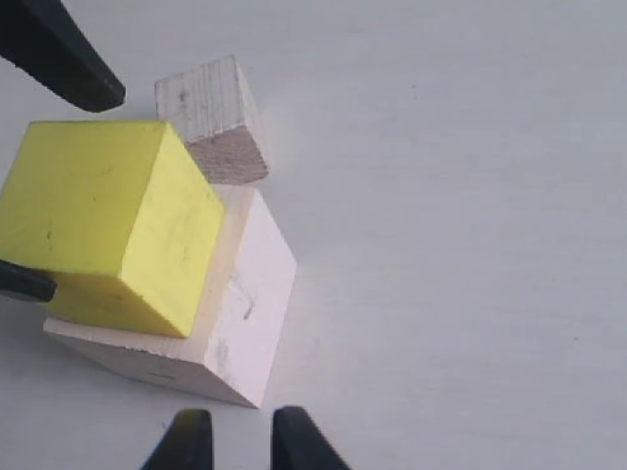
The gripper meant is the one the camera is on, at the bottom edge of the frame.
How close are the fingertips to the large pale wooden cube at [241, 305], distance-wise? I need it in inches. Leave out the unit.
6
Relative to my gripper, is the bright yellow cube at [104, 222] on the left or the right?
left
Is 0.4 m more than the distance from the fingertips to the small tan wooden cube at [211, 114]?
Yes
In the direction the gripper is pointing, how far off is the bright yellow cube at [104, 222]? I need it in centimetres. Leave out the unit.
10
